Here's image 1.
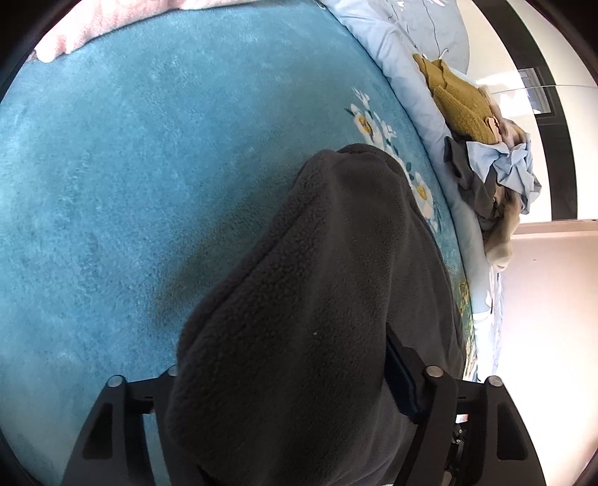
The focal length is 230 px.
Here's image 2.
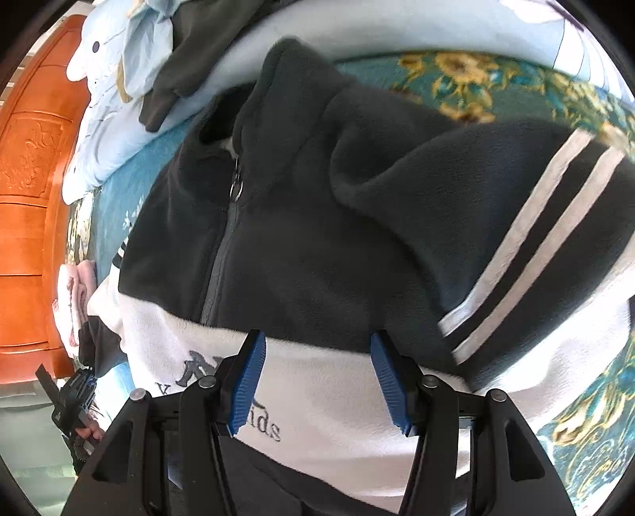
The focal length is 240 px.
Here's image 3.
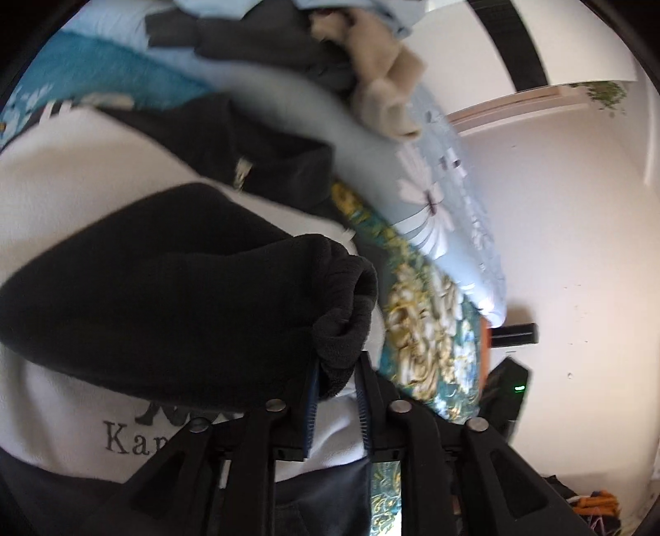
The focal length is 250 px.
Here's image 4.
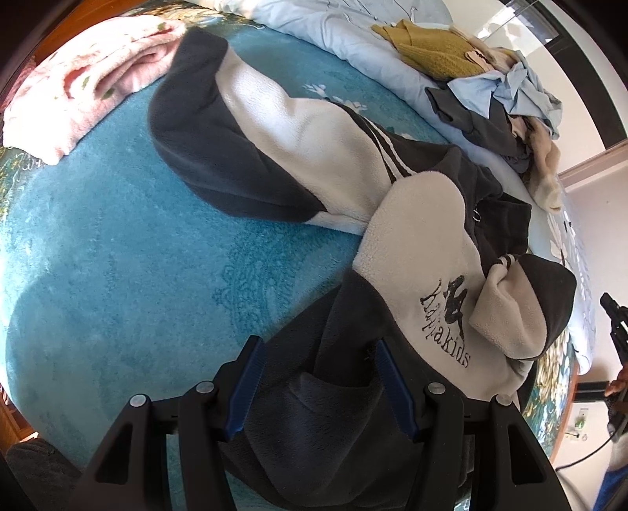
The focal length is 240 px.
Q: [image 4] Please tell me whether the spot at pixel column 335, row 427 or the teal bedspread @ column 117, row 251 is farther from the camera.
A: The teal bedspread @ column 117, row 251
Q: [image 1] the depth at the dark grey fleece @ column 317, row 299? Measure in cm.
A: 8.3 cm
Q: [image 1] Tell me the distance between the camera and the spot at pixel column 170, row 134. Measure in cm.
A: 10.6 cm
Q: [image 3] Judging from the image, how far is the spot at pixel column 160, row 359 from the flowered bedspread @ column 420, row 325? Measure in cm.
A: 34.9 cm
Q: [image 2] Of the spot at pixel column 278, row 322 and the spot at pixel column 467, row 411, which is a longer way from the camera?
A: The spot at pixel column 278, row 322
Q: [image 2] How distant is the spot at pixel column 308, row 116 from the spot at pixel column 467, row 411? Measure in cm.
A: 15.2 cm
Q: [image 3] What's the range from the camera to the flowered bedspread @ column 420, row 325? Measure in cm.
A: 37.3 cm
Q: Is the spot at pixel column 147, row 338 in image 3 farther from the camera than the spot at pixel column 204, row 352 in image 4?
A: Nope
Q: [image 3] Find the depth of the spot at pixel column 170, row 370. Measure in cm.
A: 11.7 cm
